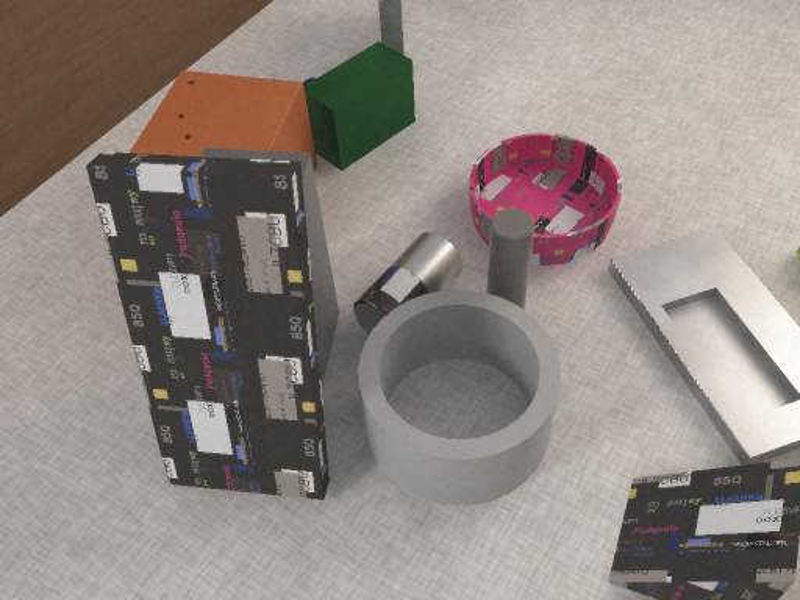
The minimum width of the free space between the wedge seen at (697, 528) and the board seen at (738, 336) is 2.4 cm.
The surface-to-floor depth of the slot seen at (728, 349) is 0.8 cm.
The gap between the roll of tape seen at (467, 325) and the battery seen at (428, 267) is 0.3 cm.
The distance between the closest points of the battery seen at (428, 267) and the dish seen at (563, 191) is 3.1 cm.
